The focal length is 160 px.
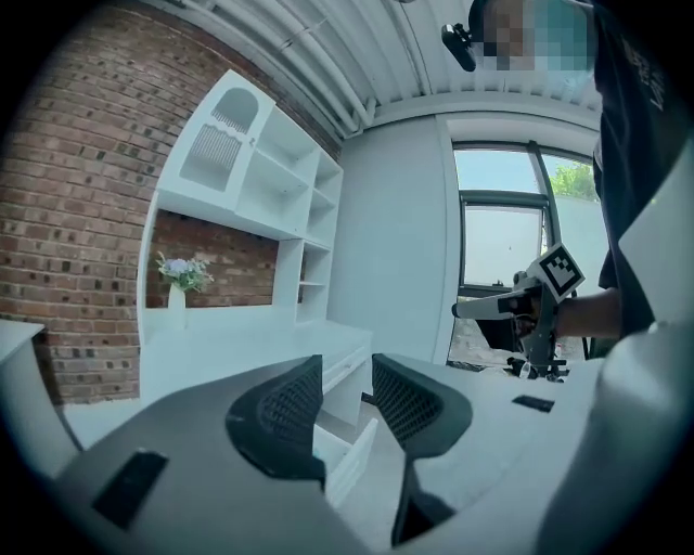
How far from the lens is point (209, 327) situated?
609 mm

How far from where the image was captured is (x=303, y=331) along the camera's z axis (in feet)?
2.78

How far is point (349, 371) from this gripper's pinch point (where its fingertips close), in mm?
759

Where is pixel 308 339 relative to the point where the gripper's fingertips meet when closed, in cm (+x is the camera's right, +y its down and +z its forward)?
(-19.8, 25.2, 62.8)

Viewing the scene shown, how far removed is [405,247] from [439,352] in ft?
2.73

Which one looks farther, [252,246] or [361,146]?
[361,146]

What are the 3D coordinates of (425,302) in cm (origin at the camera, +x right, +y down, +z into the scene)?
(56.1, 19.9, 112.3)

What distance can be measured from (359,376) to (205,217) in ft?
4.07

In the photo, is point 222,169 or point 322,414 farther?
point 322,414

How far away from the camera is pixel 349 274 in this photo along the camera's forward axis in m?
1.45

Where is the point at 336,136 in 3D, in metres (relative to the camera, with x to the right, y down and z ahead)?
(-0.136, -1.604, 1.541)

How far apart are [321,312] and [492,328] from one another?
1058mm

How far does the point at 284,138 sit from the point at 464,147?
1.74 metres

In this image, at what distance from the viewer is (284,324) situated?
895 millimetres

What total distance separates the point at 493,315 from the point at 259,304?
45.78 inches

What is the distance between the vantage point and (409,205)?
1.24m

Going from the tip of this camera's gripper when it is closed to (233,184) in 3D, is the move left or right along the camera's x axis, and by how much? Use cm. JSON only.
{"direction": "left", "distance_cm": 45.9}

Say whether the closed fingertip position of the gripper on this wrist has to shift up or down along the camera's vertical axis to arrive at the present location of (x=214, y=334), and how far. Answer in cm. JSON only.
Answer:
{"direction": "down", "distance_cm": 19.9}

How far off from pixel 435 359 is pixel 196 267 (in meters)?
1.50

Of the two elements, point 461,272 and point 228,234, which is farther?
point 461,272

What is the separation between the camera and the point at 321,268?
1.18 meters

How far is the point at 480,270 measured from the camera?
1209 millimetres

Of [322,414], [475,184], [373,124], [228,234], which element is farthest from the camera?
[373,124]

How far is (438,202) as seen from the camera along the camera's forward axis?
1124mm

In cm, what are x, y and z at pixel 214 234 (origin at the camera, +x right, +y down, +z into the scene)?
(-72.4, -22.2, 72.6)

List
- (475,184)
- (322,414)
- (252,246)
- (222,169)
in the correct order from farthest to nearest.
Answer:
(475,184) → (322,414) → (252,246) → (222,169)

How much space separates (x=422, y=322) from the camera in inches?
44.10
